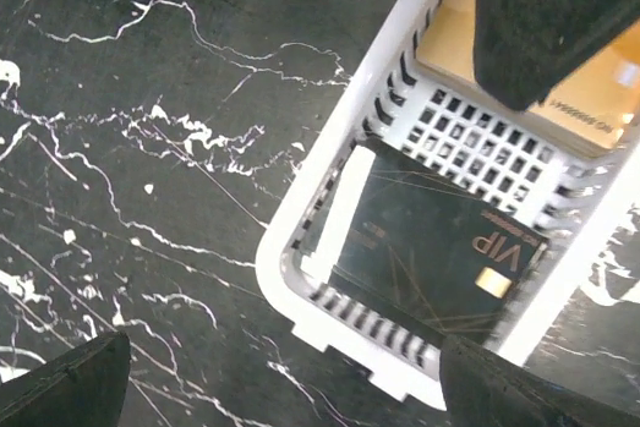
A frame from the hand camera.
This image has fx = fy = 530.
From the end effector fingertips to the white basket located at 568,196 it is 15.1 cm.
